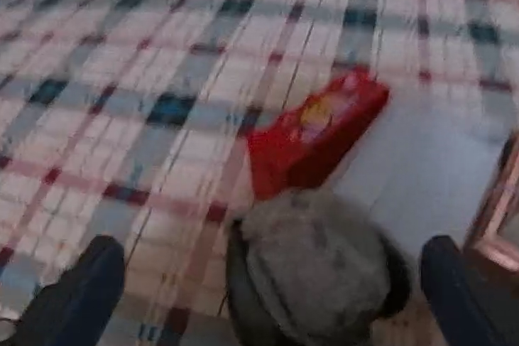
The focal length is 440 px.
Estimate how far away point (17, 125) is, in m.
0.21
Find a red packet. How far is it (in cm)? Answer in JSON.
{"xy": [309, 141], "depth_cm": 15.3}
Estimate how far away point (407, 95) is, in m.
0.21
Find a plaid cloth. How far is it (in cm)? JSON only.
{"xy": [96, 99], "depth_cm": 22.4}
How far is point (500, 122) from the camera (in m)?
0.20
